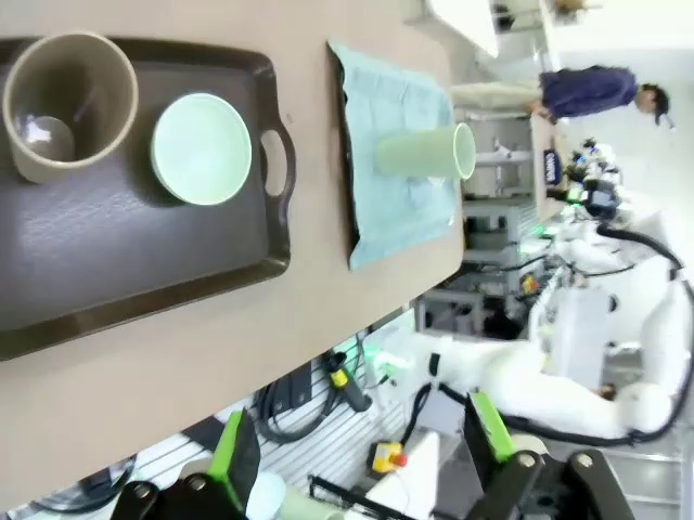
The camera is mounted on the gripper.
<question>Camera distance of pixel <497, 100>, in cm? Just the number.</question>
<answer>215.4</answer>
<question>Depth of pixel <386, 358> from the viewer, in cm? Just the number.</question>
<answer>96.1</answer>
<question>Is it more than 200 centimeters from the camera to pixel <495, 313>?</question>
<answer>Yes</answer>
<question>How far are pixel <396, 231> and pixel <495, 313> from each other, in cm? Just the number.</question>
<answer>247.1</answer>
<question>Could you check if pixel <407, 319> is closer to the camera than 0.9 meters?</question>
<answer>No</answer>
